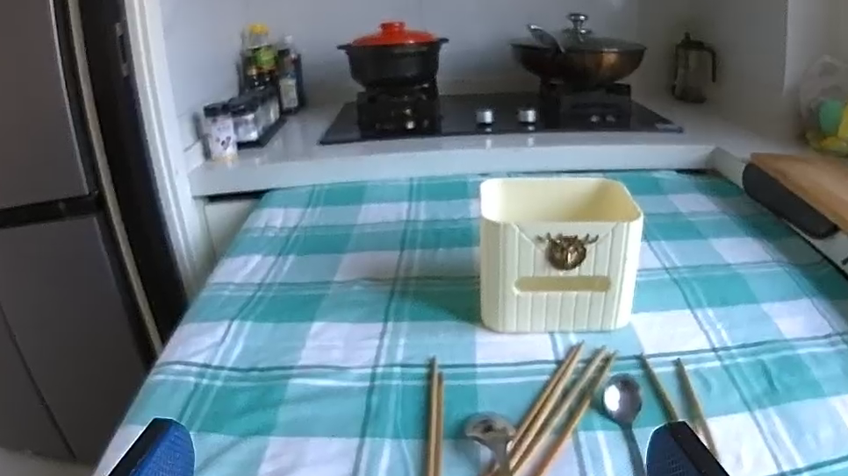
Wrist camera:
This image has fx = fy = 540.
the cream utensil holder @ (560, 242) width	15.6 centimetres
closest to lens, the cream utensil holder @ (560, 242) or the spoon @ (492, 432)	the spoon
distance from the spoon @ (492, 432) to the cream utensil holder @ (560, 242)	18.7 centimetres
